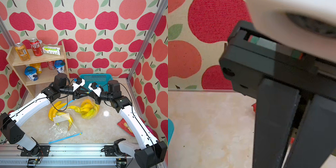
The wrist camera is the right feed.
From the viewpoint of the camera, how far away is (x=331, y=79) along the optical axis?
0.331ft

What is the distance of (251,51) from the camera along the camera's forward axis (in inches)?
4.30

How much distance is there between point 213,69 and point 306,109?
642mm

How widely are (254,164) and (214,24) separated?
0.576 metres

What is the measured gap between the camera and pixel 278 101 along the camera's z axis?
9.9cm

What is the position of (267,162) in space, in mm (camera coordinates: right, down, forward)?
(6, 30, 93)

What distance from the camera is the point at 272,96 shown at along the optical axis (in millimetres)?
100

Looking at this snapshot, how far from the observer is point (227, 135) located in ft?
1.859

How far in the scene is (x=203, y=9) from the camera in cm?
61.1

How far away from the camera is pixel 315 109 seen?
93 millimetres

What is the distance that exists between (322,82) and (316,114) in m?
0.014

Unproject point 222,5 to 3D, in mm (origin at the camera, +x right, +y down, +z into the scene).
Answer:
(-73, -190, 599)

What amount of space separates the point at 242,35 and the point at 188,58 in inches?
24.44

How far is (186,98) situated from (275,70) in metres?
0.602

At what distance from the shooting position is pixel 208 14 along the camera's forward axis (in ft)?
2.025

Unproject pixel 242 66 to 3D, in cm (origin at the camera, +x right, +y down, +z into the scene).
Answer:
(-0.4, -0.7, 10.8)

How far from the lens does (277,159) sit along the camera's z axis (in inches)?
3.64
